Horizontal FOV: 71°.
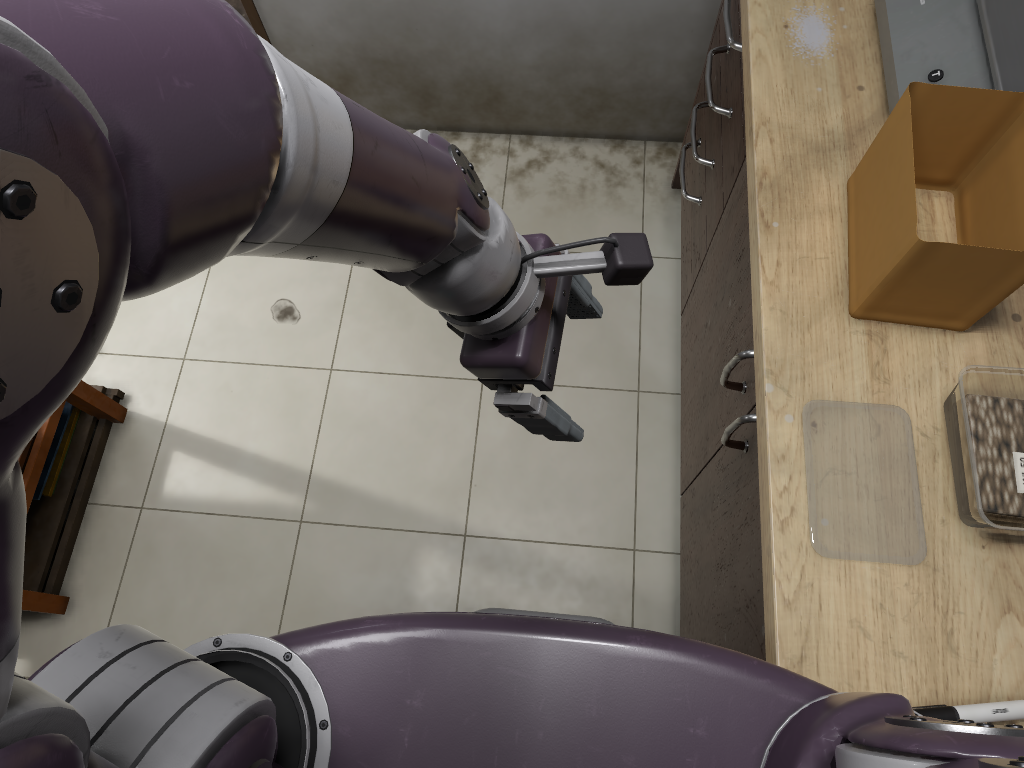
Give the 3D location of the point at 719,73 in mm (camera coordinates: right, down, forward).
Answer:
(424, -634, 1453)

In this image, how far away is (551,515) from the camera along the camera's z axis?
1.704 metres

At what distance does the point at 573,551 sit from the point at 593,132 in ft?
3.988

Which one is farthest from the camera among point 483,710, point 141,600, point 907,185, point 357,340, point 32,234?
point 357,340

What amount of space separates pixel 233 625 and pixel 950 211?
1603mm

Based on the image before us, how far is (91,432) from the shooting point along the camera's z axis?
5.847 ft

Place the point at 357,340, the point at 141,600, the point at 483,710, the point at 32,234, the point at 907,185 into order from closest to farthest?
the point at 32,234
the point at 483,710
the point at 907,185
the point at 141,600
the point at 357,340

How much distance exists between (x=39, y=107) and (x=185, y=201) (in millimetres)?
44

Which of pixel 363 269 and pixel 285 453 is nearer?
pixel 285 453

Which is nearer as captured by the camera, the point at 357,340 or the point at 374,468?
the point at 374,468

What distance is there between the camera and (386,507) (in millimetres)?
1725

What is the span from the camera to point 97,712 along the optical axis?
29.6 cm

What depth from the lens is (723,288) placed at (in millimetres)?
1276

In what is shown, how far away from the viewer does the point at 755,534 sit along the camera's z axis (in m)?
0.972

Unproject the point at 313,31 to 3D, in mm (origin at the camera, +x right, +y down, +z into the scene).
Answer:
(-515, -914, 1846)

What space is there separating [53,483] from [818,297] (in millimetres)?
1732

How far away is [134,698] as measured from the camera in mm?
306

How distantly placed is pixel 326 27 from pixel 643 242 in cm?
173.6

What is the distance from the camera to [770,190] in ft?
3.091

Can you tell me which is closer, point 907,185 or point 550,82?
point 907,185

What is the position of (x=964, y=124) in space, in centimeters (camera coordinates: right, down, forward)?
(52.6, -30.2, 82.7)

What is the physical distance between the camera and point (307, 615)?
163.7cm

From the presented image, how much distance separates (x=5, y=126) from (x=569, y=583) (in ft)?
5.329
